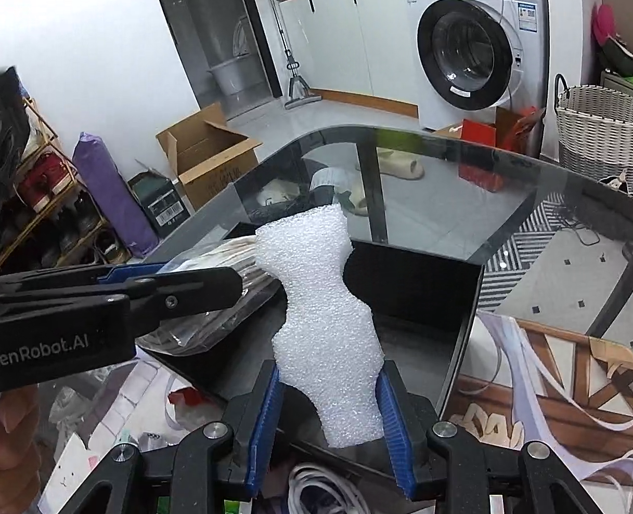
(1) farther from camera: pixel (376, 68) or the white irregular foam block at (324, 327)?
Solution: Pixel (376, 68) is further.
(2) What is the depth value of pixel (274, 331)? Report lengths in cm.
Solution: I'd estimate 24.3 centimetres.
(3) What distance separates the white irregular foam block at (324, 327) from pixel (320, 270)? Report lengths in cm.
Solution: ~2.1 centimetres
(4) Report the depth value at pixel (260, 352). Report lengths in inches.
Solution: 9.1 inches, roughly.
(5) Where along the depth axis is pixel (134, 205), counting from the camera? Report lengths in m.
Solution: That's 1.102 metres.
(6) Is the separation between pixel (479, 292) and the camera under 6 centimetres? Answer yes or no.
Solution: no
